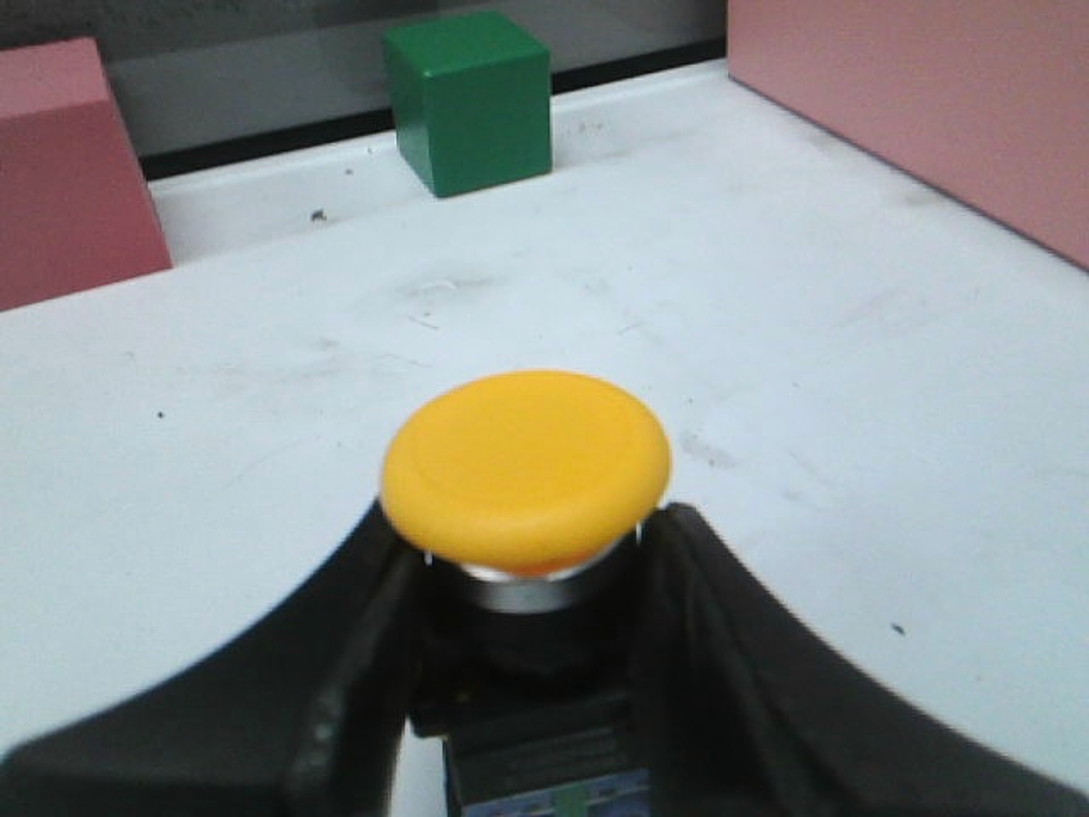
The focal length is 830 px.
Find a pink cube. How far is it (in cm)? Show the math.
Pixel: (77, 211)
Edge pixels: (26, 47), (86, 288)
Apparent size = sqrt((86 - 26)**2 + (288 - 47)**2) = 248 px
Actual size ~ 8.0 cm
Distance from the camera = focal length * actual size / apparent size = 830 * 8.0 / 248 = 26.8 cm
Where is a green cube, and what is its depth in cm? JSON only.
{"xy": [470, 89], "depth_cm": 29.5}
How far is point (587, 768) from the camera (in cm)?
11.5
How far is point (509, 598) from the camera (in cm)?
10.2
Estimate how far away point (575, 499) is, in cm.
10.1
